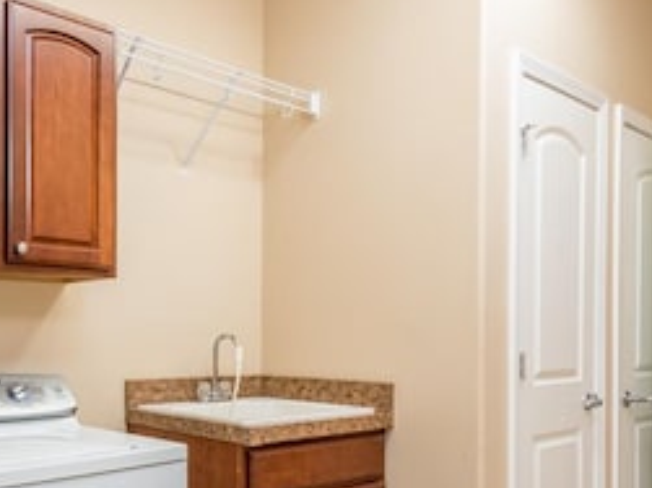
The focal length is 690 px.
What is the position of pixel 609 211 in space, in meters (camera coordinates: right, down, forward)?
(1.04, -0.09, 3.05)

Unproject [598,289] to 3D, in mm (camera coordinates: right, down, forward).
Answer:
(979, 204, 2925)

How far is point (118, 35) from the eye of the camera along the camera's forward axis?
2.28m

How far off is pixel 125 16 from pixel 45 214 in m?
1.00

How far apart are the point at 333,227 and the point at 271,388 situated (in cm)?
68

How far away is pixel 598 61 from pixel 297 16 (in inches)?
45.7

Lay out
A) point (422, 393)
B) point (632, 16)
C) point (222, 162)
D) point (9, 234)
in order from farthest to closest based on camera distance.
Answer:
point (632, 16), point (222, 162), point (422, 393), point (9, 234)

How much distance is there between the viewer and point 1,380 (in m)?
1.81

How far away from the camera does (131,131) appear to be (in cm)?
244

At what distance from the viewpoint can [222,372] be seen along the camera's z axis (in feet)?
8.69

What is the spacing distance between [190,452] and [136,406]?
355mm

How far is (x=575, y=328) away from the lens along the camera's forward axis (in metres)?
2.75

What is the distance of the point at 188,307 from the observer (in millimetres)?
2572

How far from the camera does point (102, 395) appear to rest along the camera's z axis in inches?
87.0

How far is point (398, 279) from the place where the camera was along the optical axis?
2.48 m

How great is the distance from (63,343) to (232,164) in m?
1.06

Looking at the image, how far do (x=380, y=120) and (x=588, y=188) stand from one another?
85 cm

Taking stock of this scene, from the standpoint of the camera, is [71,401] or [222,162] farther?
[222,162]

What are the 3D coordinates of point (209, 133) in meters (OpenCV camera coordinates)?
(-0.48, -0.42, 2.74)

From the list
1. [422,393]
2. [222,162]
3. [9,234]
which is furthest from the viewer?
[222,162]

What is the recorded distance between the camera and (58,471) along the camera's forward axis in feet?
4.22

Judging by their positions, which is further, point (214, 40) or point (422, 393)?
point (214, 40)

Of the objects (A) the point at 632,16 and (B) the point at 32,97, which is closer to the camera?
(B) the point at 32,97
